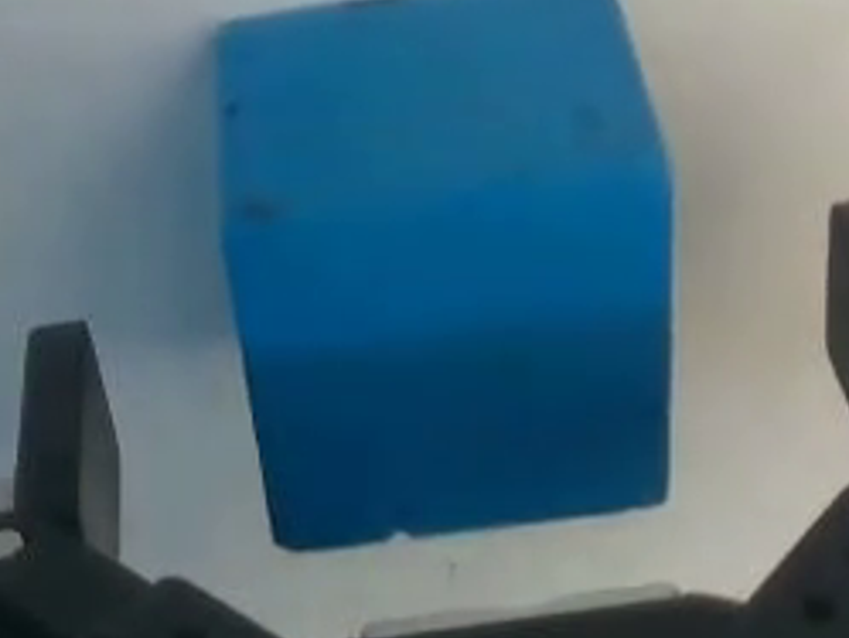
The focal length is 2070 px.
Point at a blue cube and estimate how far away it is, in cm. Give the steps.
Location: (444, 158)
Edges: (232, 285), (668, 229)
Span in the image = √((668 − 232)² + (285 − 229)²) = 440 px
Physical span ≈ 4.9 cm
Depth = focal length × physical span / span in the image = 2070 × 4.9 / 440 = 23.1 cm
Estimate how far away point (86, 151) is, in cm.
27.8
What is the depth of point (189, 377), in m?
0.302
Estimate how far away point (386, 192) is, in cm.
23.0
